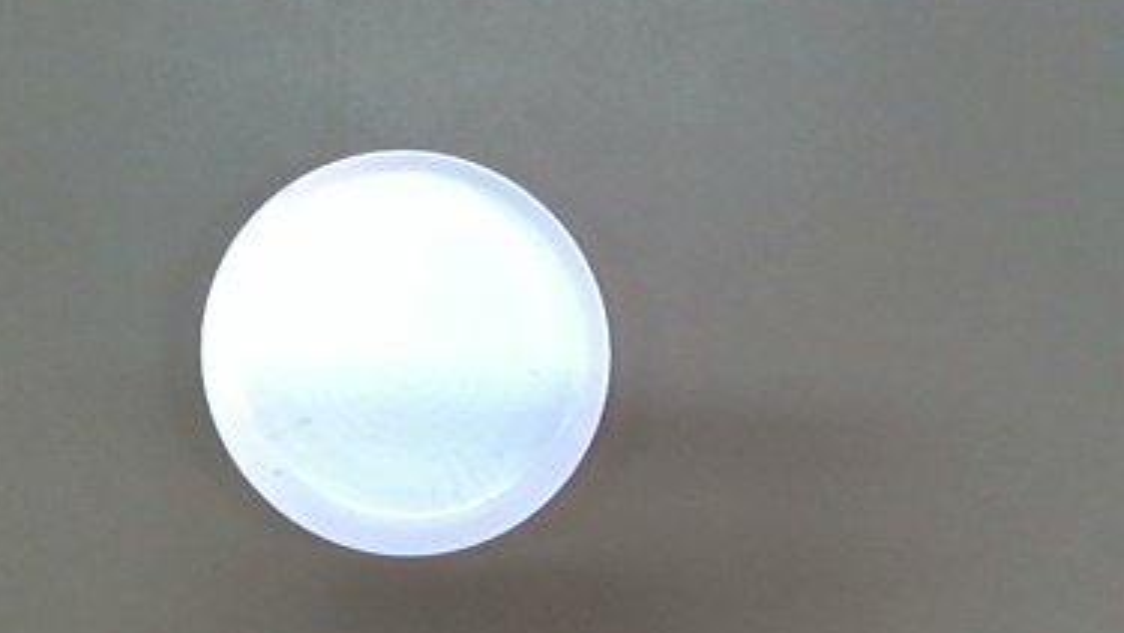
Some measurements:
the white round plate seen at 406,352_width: 18.3 cm
